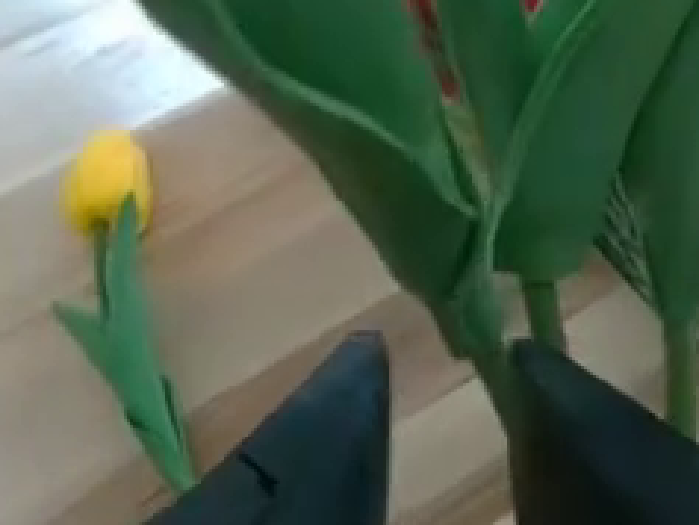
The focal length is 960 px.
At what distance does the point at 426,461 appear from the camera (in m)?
0.305

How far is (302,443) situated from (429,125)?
0.030 m

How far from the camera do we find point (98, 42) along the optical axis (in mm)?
443

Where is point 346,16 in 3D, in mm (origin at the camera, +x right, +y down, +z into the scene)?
(0, -20, 77)

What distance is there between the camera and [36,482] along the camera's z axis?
12.50 inches

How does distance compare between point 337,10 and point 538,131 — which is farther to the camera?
point 538,131

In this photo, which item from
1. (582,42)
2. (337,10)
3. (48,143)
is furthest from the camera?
(48,143)

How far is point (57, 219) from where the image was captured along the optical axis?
0.382m

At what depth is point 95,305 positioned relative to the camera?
0.357 meters

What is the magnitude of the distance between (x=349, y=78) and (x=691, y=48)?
46mm

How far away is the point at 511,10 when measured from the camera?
0.320ft

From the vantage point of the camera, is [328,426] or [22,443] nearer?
[328,426]

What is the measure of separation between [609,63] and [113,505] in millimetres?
253

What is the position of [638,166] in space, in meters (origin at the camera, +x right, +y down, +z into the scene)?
(0.035, -0.012, 0.115)

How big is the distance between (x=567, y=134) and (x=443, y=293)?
0.022 metres

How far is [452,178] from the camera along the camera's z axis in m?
0.093

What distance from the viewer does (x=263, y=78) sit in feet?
0.251
